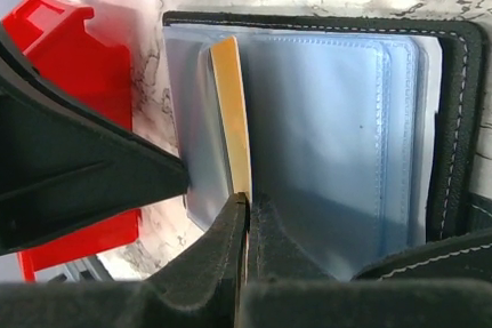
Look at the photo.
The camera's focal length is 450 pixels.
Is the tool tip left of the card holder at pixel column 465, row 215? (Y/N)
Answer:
Y.
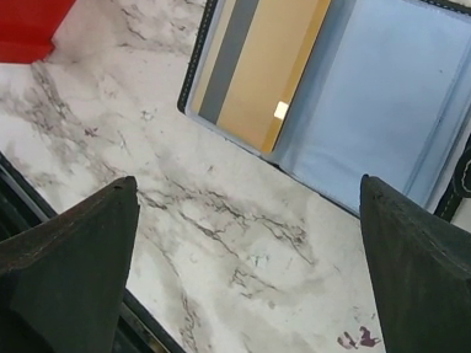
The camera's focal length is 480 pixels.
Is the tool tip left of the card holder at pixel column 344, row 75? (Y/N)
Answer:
Y.
